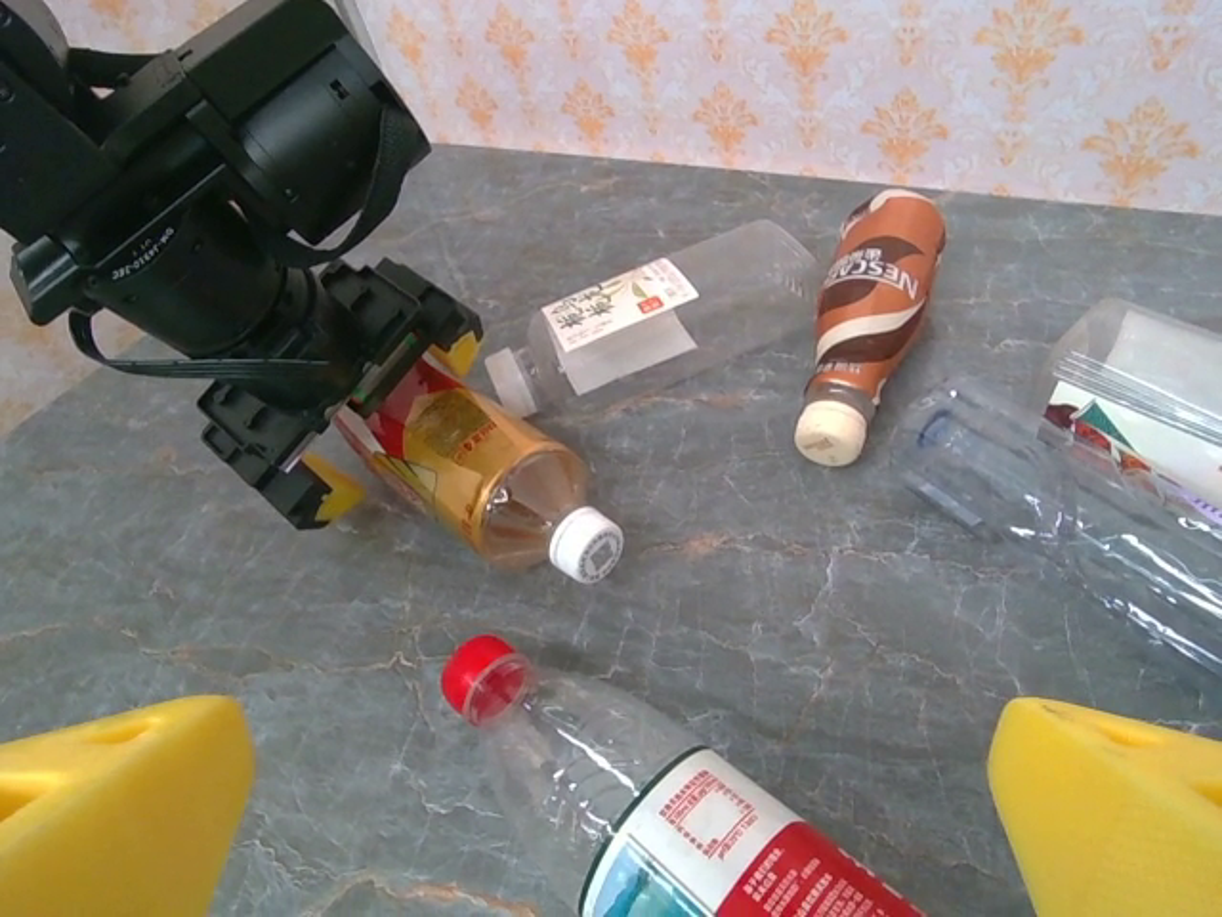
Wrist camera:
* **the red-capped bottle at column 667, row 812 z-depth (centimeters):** 21.9
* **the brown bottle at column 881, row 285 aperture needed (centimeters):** 5.0
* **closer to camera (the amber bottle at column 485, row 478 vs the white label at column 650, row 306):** amber bottle
